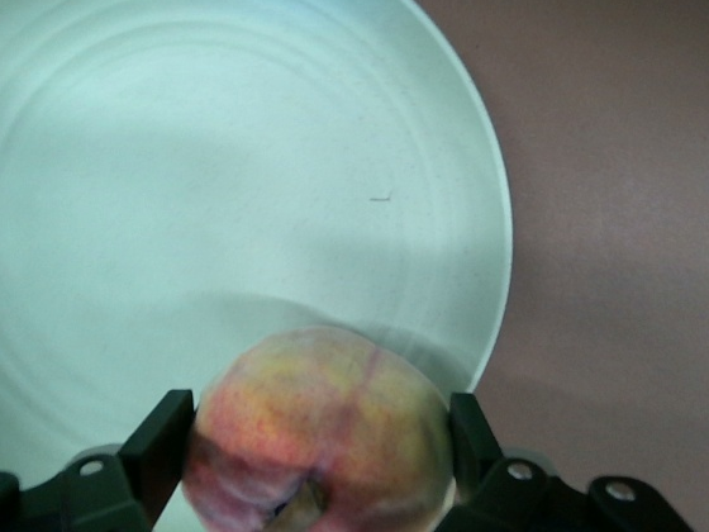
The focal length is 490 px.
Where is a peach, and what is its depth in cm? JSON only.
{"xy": [322, 436], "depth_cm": 13.0}
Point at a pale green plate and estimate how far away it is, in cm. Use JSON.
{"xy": [220, 139], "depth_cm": 18.9}
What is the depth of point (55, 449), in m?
0.188
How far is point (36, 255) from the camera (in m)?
0.190
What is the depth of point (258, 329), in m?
0.192
